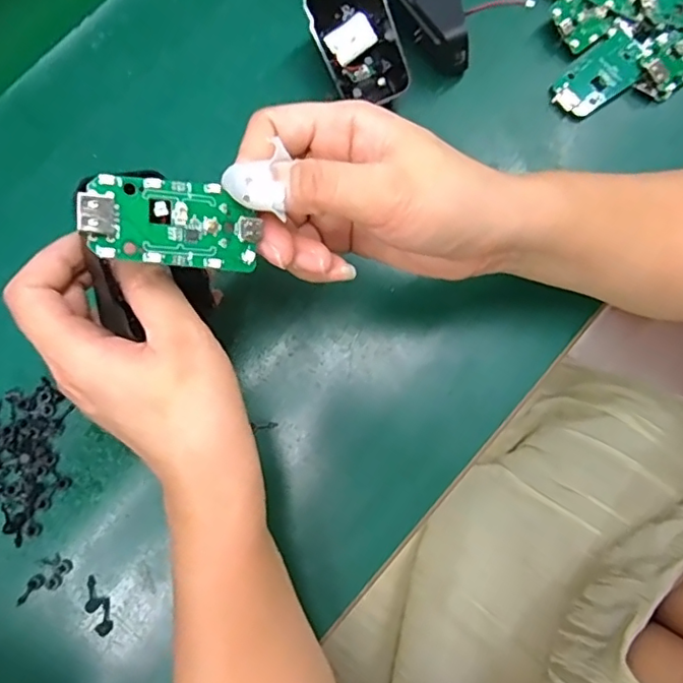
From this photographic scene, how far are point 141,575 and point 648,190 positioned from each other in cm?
32.0

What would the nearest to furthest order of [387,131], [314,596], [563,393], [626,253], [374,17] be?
[387,131] → [626,253] → [314,596] → [374,17] → [563,393]

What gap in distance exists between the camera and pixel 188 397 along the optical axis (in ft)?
0.722

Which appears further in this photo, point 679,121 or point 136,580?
point 679,121

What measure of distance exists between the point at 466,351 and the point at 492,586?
0.483 ft

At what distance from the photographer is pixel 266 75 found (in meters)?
0.356

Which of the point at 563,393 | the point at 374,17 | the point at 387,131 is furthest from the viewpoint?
the point at 563,393

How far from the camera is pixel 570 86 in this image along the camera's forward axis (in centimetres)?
35.5

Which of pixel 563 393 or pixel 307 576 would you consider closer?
pixel 307 576

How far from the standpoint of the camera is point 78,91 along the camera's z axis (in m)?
0.347

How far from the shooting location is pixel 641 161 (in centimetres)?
35.6

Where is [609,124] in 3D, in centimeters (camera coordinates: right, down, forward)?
(16.4, -13.3, 35.6)

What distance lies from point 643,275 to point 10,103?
365 mm

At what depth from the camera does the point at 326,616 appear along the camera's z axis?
0.300m

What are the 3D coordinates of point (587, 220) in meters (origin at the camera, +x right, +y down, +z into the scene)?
(0.109, -0.054, 0.256)

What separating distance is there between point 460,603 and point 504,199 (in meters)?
0.251

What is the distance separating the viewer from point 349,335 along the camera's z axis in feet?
1.081

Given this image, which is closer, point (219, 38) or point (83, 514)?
point (83, 514)

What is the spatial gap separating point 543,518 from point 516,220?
204mm

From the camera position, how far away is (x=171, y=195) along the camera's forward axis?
8.25 inches

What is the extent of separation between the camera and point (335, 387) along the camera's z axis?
1.066ft

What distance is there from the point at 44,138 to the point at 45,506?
21.1 centimetres

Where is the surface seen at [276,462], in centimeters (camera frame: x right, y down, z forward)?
(-3.5, 6.6, 31.5)
